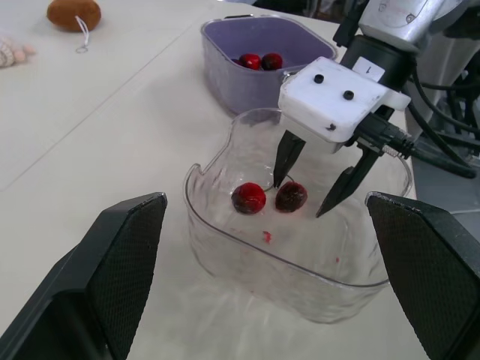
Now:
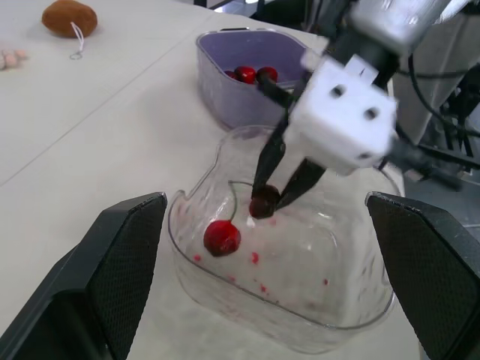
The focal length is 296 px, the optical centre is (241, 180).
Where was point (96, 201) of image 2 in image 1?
[111, 189]
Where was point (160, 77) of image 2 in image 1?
[166, 68]
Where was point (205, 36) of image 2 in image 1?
[209, 24]
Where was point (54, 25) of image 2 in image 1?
[59, 20]
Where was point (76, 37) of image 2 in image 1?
[81, 31]
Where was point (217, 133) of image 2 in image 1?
[225, 119]
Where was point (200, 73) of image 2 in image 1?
[206, 62]
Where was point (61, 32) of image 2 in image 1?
[66, 26]
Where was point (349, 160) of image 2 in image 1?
moved
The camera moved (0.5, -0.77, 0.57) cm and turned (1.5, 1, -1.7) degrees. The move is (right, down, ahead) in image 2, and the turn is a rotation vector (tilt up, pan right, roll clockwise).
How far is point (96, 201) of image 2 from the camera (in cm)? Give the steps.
Match in image 1: (111, 189)
Lens distortion: small
Corrected for the turn = (111, 189) rotated by (-1.5, -1, 1.7) degrees = (104, 193)
Shift in x = 104 - 96 = 8 px, too small to triangulate
Depth by eye ≈ 27.1 cm
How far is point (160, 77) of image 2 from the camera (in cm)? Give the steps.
Match in image 1: (166, 68)
Lens distortion: small
Corrected for the turn = (166, 68) rotated by (-1.5, -1, 1.7) degrees = (164, 74)
Shift in x = 164 - 160 = 4 px, too small to triangulate
Depth by eye ≈ 43.7 cm
